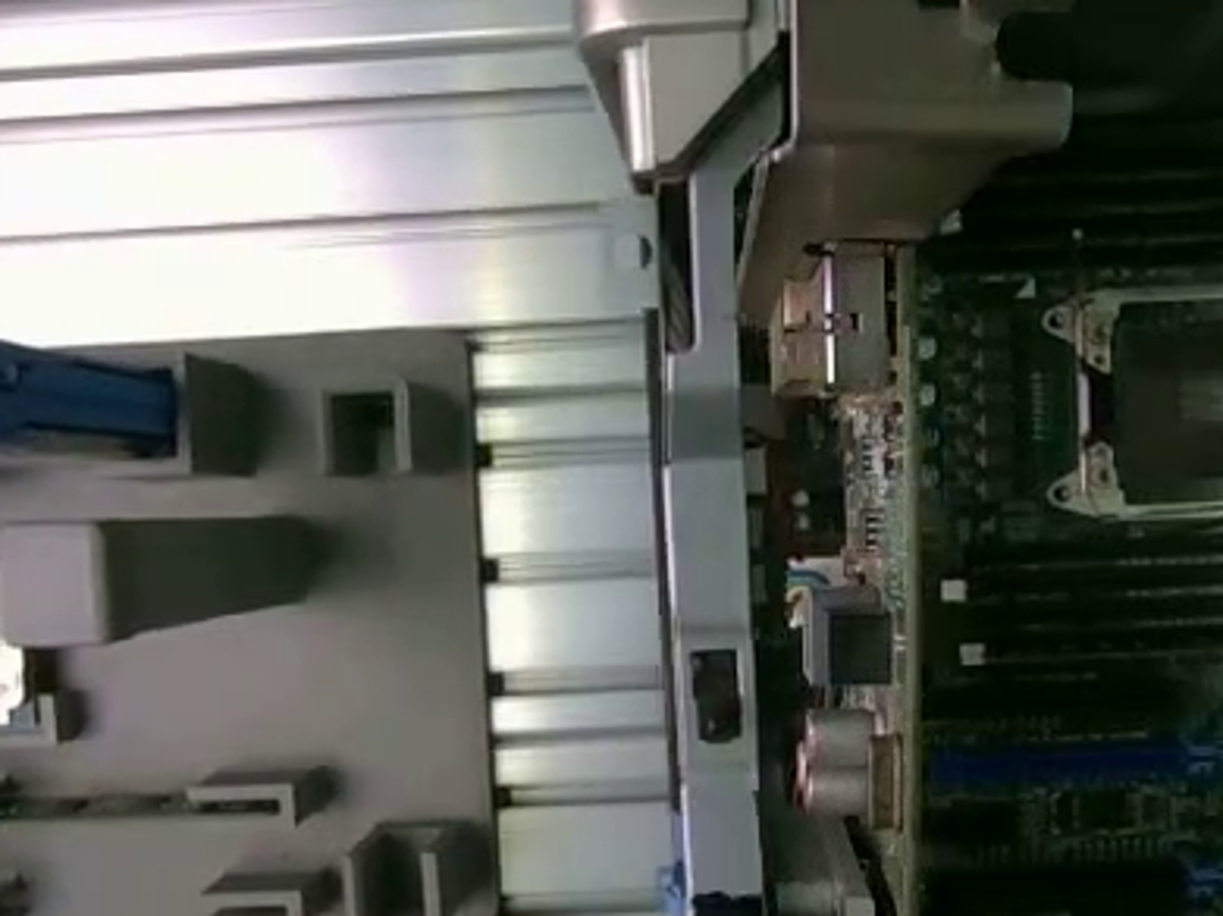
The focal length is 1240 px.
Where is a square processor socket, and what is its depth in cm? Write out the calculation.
Pixel: (1202, 393)
Endpoints: (1188, 289), (1197, 512)
Apparent size = √((1197 − 1188)² + (512 − 289)²) = 223 px
Real size ≈ 7.3 cm
Depth = focal length × real size / apparent size = 1240 × 7.3 / 223 = 40.6 cm
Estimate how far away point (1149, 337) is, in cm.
40.2
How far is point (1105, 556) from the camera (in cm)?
40.7
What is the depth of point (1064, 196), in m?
0.399
